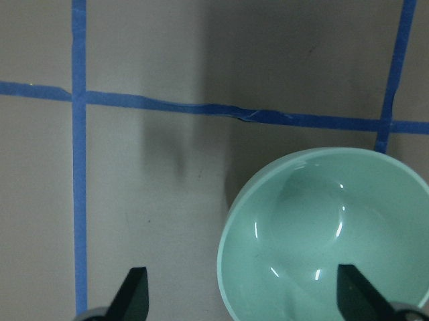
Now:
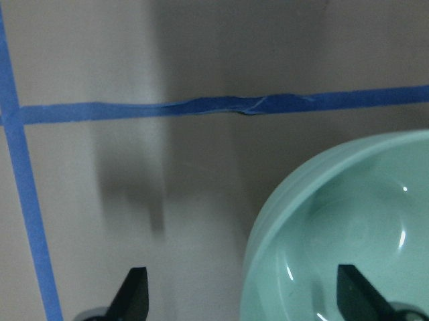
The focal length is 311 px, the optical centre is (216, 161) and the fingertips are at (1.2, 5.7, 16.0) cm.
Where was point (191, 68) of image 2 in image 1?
[211, 82]
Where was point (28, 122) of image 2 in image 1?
[89, 102]
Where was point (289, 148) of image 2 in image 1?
[270, 149]
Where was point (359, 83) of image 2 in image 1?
[326, 111]
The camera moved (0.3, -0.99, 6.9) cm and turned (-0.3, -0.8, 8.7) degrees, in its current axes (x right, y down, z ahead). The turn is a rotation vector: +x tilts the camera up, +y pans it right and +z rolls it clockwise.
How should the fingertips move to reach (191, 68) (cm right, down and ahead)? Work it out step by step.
Same point in image 1: (211, 82)
Lens distortion: small
With the camera's turn undone = (211, 82) rotated by (0.3, 0.8, -8.7) degrees = (203, 82)
Parallax in y = 82 - 68 = 14 px
Pixels from centre = 82 - 161 = -79 px
Depth = (focal length * move down - pixels from centre * move ahead) / parallax = (311 * (-0.99) - (-79) * 6.9) / 14 = (-307.89 - (-545.1)) / 14 = 237.21 / 14 = 16.9 cm
Right of the camera = (x - centre x) * depth / focal length = (191 - 216) * 16.9 / 311 = -1.4 cm
Down from the camera = (y - centre y) * depth / focal length = (68 - 161) * 16.9 / 311 = -5.1 cm
Offset = (right, down, depth) - fingertips = (-1.4, -5.1, 16.9) - (1.2, 5.7, 16.0) = (-2.6, -10.8, 0.9) cm
Between the fingers? no
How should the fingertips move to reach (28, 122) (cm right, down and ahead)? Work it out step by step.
Same point in image 1: (89, 102)
Lens distortion: small
With the camera's turn undone = (89, 102) rotated by (0.3, 0.8, -8.7) degrees = (86, 120)
Parallax in x = 86 - 28 = 58 px
Pixels from centre = 86 - 216 = -130 px
Depth = (focal length * move right - pixels from centre * move ahead) / parallax = (311 * 0.3 - (-130) * 6.9) / 58 = (93.3 - (-897)) / 58 = 990.3 / 58 = 17.1 cm
Right of the camera = (x - centre x) * depth / focal length = (28 - 216) * 17.1 / 311 = -10.3 cm
Down from the camera = (y - centre y) * depth / focal length = (122 - 161) * 17.1 / 311 = -2.1 cm
Offset = (right, down, depth) - fingertips = (-10.3, -2.1, 17.1) - (1.2, 5.7, 16.0) = (-11.5, -7.8, 1.1) cm
Between the fingers? no
